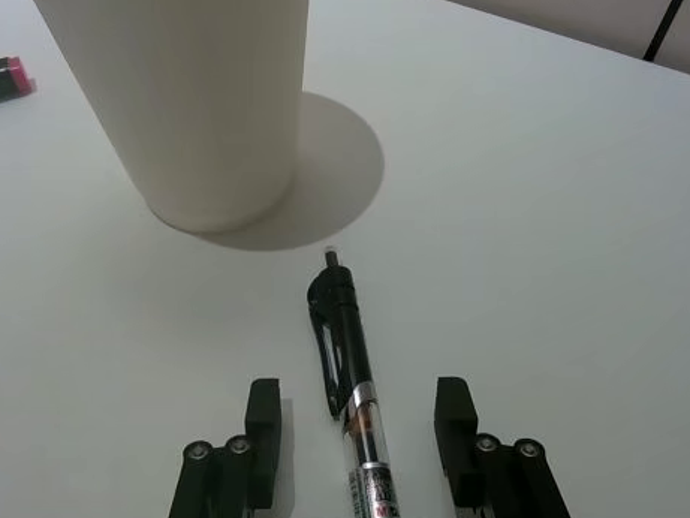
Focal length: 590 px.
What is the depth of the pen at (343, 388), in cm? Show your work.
True size ~ 1.5 cm
Edge pixels: (327, 392), (373, 383)
Apparent size = sqrt((373 - 327)**2 + (392 - 383)**2) = 47 px
Distance = focal length * true size / apparent size = 590 * 1.5 / 47 = 18.8 cm
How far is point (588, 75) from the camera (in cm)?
27.8
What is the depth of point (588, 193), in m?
0.235
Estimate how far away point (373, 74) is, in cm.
27.9
